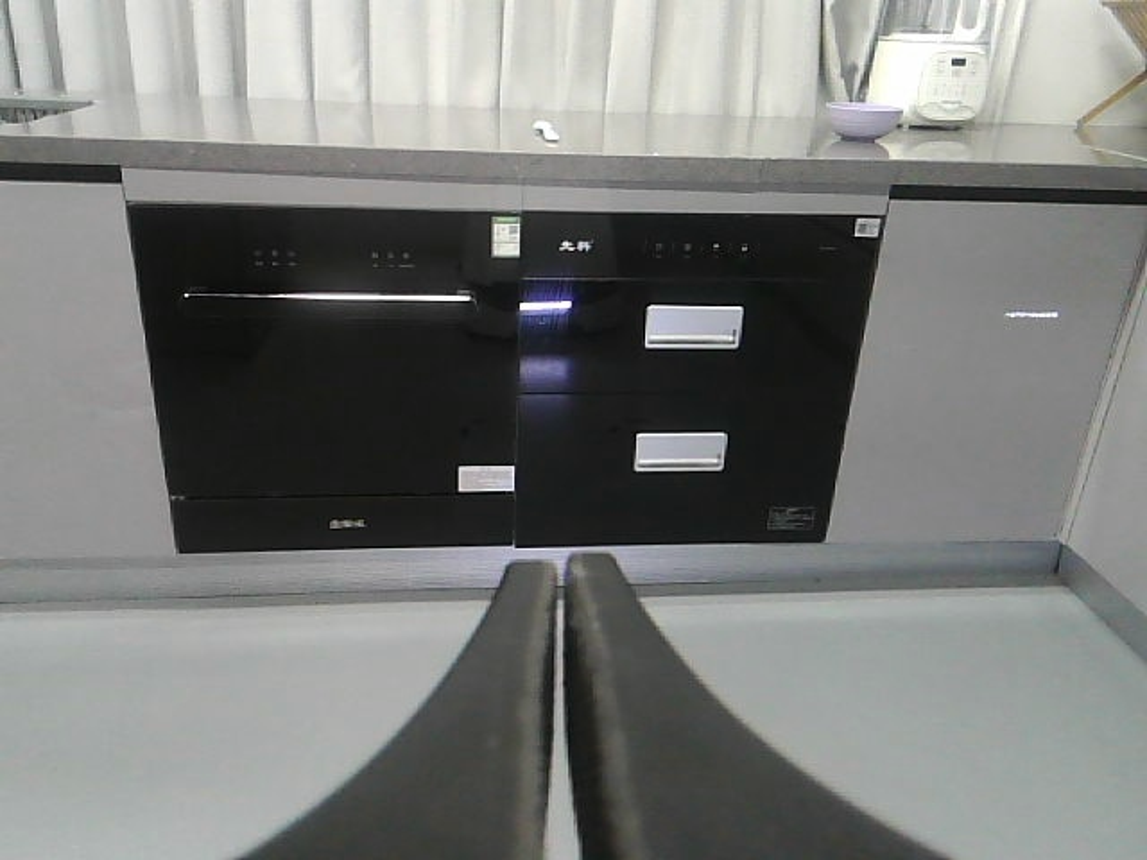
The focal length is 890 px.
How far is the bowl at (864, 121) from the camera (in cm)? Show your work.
Actual size: about 10.8 cm
Opposite edges: (830, 121), (896, 121)
Apparent size = 896 - 830 = 66 px
Depth = focal length * actual size / apparent size = 890 * 10.8 / 66 = 145.6 cm
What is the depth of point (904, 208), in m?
1.415
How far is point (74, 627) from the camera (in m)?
1.523
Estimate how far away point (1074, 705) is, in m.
1.431
